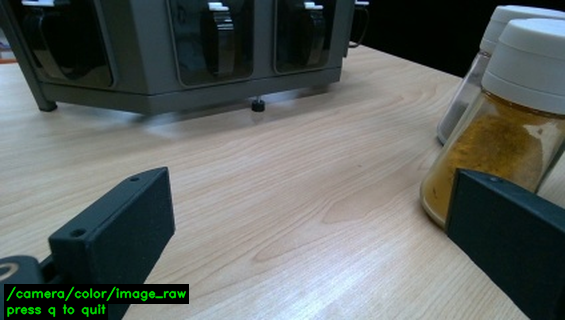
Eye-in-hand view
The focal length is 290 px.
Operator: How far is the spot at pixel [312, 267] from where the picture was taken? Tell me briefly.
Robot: Looks like 7.3 inches.
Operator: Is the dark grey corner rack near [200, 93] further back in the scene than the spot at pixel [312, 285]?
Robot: Yes.
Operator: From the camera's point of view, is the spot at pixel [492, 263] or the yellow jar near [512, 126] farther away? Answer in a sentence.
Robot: The yellow jar near [512, 126] is deeper.
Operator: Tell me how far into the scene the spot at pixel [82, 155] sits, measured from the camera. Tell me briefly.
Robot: Roughly 10.6 inches.
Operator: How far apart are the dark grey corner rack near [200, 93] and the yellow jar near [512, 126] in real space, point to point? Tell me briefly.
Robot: Straight line: 10.9 inches.
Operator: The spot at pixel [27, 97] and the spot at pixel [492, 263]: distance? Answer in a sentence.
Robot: It comes to 19.1 inches.
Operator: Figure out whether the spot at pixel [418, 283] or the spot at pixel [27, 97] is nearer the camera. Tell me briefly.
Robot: Looks like the spot at pixel [418, 283].
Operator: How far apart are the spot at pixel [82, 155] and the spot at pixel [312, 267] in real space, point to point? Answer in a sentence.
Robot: My estimate is 9.2 inches.
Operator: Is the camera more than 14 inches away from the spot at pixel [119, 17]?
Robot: No.
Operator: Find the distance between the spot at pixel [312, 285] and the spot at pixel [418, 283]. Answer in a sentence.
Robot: It comes to 2.7 inches.
